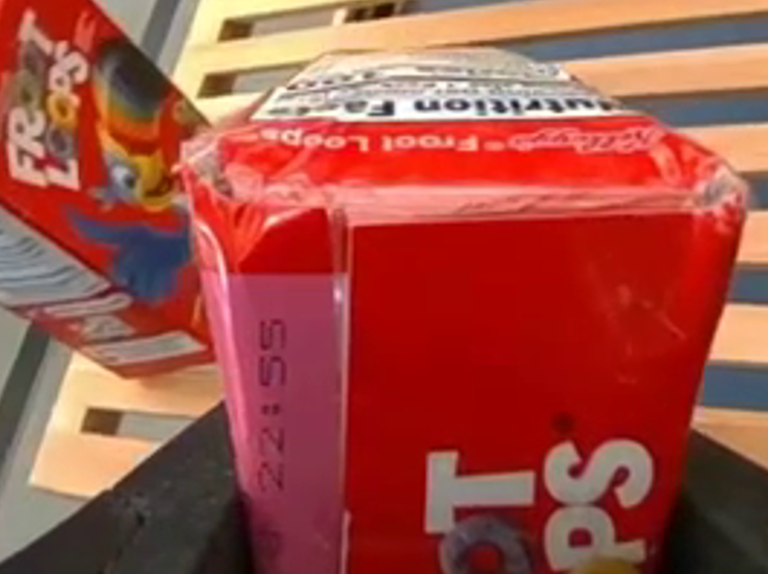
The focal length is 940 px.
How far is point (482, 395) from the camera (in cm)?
7.0
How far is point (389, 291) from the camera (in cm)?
6.7
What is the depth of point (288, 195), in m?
0.07
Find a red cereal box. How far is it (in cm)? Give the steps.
Pixel: (479, 444)
Opposite edges: (224, 404), (694, 404)
Size in pixels = 694 - 224 = 470 px
Actual size: about 3.6 cm
Distance = focal length * actual size / size in pixels = 940 * 3.6 / 470 = 7.2 cm
